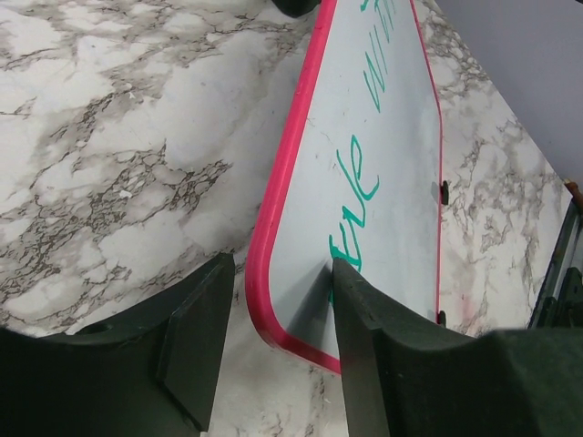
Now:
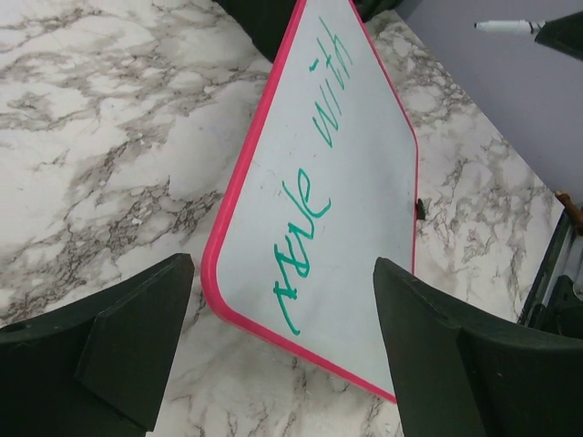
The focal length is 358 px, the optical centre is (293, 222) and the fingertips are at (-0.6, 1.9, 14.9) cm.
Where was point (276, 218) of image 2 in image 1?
[331, 200]
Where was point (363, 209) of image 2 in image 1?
[404, 191]
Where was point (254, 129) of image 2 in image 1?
[309, 77]
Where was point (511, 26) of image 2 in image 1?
out of view
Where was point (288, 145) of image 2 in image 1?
[342, 102]
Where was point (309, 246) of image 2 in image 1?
[361, 236]
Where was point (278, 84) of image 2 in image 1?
[332, 21]
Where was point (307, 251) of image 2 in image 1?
[359, 243]
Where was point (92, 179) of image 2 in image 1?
[67, 138]
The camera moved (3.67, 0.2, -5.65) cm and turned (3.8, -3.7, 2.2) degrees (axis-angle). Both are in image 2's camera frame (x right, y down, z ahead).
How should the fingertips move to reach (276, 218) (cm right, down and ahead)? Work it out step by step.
Same point in image 1: (331, 200)
Lens distortion: small
Corrected for the turn = (331, 200) rotated by (-3.8, 3.7, -2.2) degrees = (354, 222)
Shift in x = 354 - 276 = 78 px
Pixels from centre = 354 - 293 = 61 px
Depth = (focal length * move right - pixels from centre * move ahead) / shift = (358 * 3.67 - 61 * (-5.65)) / 78 = (1313.86 - (-344.65)) / 78 = 1658.51 / 78 = 21.3 cm
Right of the camera = (x - centre x) * depth / focal length = (276 - 293) * 21.3 / 358 = -1.0 cm
Down from the camera = (y - centre y) * depth / focal length = (218 - 222) * 21.3 / 358 = -0.2 cm
From the fingertips = (right, down, depth) - fingertips = (-1.0, -0.2, 21.3) - (-0.6, 1.9, 14.9) = (-0.4, -2.1, 6.4) cm
Between the fingers? no
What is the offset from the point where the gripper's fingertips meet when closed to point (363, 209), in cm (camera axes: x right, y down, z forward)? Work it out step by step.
Same point in image 1: (404, 191)
Lens distortion: small
Corrected for the turn = (404, 191) rotated by (-3.8, 3.7, -2.2) degrees = (429, 210)
Shift in x = 429 - 363 = 66 px
Pixels from centre = 429 - 293 = 136 px
Depth = (focal length * move right - pixels from centre * move ahead) / shift = (358 * 3.67 - 136 * (-5.65)) / 66 = (1313.86 - (-768.4)) / 66 = 2082.26 / 66 = 31.5 cm
Right of the camera = (x - centre x) * depth / focal length = (363 - 293) * 31.5 / 358 = 6.2 cm
Down from the camera = (y - centre y) * depth / focal length = (209 - 222) * 31.5 / 358 = -1.1 cm
From the fingertips = (right, down, depth) - fingertips = (6.2, -1.1, 31.5) - (-0.6, 1.9, 14.9) = (6.8, -3.0, 16.6) cm
Between the fingers? no
